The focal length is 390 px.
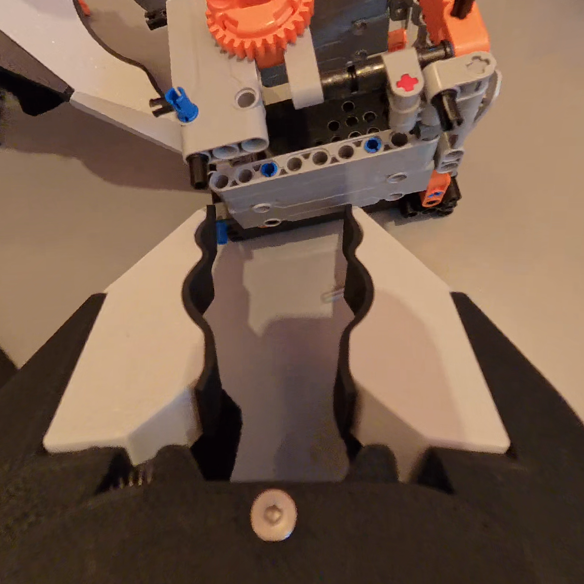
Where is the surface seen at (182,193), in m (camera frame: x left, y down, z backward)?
(0.060, -0.055, -0.204)

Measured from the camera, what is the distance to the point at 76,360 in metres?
0.075

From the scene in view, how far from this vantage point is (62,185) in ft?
0.717

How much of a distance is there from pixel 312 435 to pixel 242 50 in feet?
0.494

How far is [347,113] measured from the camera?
0.136 meters

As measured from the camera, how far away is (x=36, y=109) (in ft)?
0.488

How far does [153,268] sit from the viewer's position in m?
0.098

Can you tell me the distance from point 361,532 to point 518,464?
0.028 metres

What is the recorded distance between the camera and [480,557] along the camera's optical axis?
0.051 metres

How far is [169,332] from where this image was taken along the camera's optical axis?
8.1cm

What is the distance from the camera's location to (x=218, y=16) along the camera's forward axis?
0.307ft

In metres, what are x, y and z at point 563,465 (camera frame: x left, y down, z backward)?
(-0.041, 0.025, -0.064)

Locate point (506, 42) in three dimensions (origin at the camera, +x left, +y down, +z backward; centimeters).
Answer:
(-10.6, -12.5, -18.3)

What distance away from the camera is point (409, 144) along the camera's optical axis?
0.369 feet
